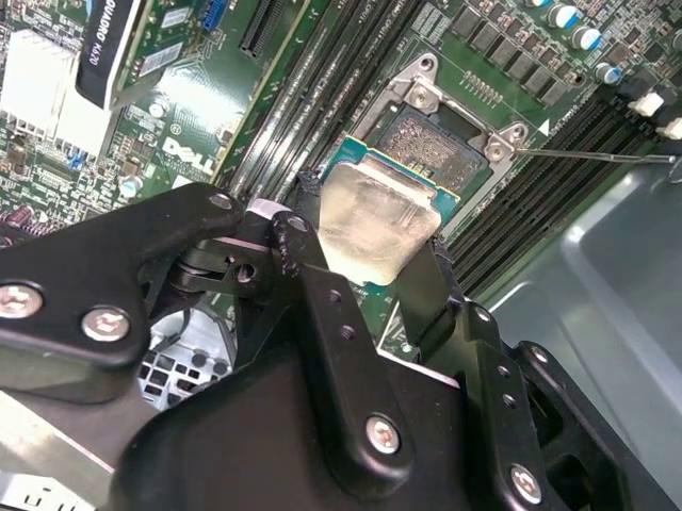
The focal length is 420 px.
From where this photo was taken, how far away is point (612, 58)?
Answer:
about 180 mm
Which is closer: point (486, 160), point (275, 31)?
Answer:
point (275, 31)
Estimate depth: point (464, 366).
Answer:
about 98 mm
